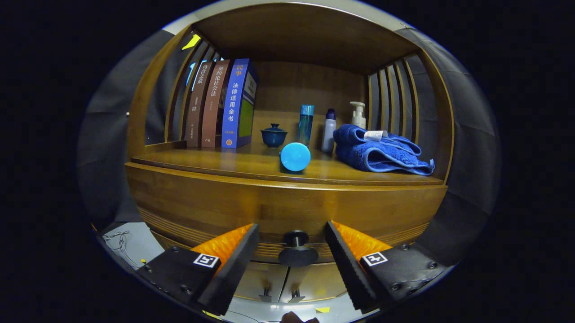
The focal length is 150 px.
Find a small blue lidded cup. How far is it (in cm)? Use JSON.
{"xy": [273, 135], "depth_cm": 36.6}
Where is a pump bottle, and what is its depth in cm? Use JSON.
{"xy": [358, 115], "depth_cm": 36.7}
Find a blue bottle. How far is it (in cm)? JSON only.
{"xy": [306, 123], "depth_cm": 37.2}
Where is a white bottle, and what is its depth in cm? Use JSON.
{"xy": [329, 130], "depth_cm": 36.4}
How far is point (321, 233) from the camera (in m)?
0.136
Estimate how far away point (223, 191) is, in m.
0.121
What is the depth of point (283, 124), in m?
0.463
